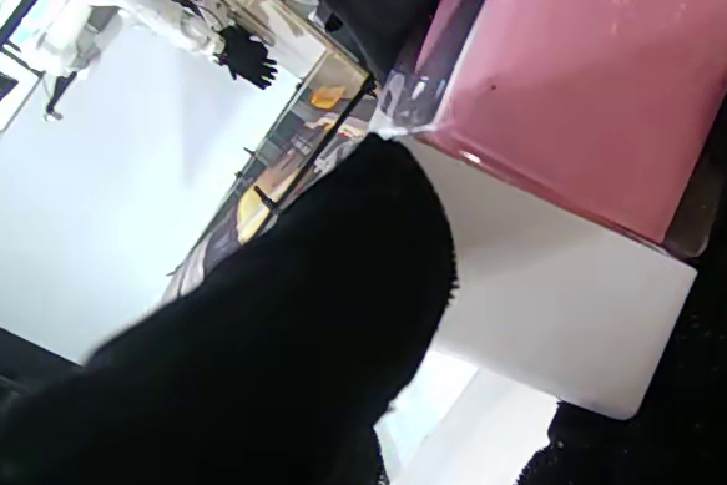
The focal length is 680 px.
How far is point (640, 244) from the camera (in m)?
0.11
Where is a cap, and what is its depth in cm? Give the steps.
Pixel: (563, 309)
Edge pixels: (480, 367), (553, 206)
Span in the image = √((553 - 480)² + (367 - 206)²) = 177 px
True span ≈ 2.7 cm
Depth = focal length × true span / span in the image = 680 × 2.7 / 177 = 10.4 cm
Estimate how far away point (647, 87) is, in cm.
10.6
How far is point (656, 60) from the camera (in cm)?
10.6
